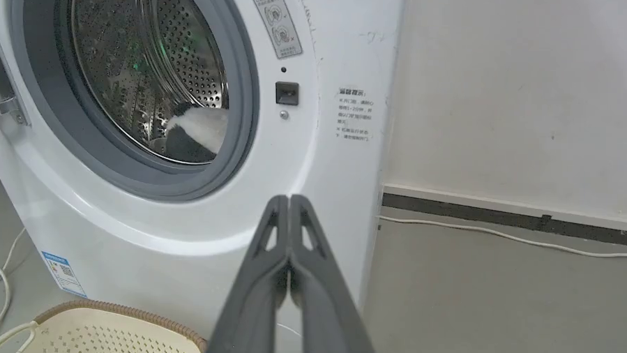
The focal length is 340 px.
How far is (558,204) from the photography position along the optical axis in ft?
2.74

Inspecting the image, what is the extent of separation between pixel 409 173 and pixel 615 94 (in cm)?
42.9

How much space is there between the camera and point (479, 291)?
725 millimetres

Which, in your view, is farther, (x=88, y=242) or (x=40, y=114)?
(x=88, y=242)

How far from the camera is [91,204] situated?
1.648ft

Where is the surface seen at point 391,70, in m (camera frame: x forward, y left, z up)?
(0.279, -0.061, 0.083)

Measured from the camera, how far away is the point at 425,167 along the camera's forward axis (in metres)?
0.89

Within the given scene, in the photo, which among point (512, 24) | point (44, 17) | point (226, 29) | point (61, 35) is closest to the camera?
point (226, 29)

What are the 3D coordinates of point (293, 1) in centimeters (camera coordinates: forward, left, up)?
(28.7, 1.7, 14.6)

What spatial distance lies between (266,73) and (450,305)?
0.60m

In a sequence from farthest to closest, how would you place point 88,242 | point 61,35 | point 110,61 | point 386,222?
point 386,222 → point 88,242 → point 110,61 → point 61,35

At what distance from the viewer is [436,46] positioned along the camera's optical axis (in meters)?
0.75

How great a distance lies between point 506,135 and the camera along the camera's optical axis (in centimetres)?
79.9

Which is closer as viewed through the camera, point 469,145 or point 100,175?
point 100,175

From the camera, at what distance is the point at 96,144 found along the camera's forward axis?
0.47m

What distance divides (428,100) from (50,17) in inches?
28.46

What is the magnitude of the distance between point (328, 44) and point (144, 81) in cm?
35.8

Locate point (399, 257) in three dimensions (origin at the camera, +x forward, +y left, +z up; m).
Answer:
(0.808, -0.195, -0.186)

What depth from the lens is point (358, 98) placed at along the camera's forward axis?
0.29 metres

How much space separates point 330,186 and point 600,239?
0.83 metres

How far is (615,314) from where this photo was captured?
0.68 metres

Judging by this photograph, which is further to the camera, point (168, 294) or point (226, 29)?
point (168, 294)

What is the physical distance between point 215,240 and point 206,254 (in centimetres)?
2.2
